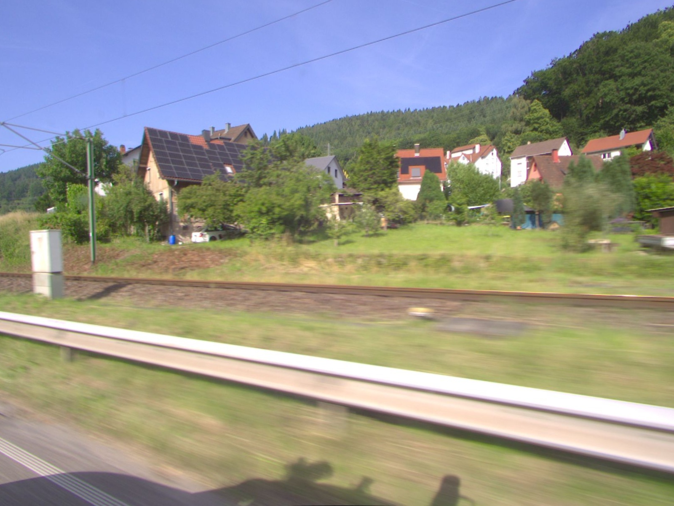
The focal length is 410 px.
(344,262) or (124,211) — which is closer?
(344,262)

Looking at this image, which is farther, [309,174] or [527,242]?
[309,174]

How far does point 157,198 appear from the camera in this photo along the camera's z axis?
3628cm

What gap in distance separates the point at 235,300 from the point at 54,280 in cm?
461

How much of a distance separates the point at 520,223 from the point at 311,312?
32218mm

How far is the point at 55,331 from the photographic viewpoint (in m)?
5.23

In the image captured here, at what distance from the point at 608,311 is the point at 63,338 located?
293 inches

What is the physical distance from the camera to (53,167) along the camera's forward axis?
45.7m

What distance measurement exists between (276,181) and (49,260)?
19.1 m

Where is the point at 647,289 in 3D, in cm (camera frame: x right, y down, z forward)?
(754, 84, 997)

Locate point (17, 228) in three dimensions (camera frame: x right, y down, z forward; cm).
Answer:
(-3623, -263, 4719)

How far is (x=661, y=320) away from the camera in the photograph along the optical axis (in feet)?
18.2

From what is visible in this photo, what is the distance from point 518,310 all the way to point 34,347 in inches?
286

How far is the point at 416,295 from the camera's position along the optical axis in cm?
834

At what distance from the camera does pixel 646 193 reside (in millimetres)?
29276

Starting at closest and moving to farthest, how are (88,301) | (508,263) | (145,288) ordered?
(88,301) → (145,288) → (508,263)

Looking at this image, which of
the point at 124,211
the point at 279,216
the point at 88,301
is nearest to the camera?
the point at 88,301

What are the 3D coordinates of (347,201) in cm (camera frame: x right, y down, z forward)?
(110, -528, 4467)

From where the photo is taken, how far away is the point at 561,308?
6.53m

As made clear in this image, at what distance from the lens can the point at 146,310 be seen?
8.44 metres

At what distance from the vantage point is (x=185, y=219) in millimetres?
34504

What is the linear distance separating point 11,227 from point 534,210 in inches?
2307

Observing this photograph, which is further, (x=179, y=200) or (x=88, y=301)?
(x=179, y=200)
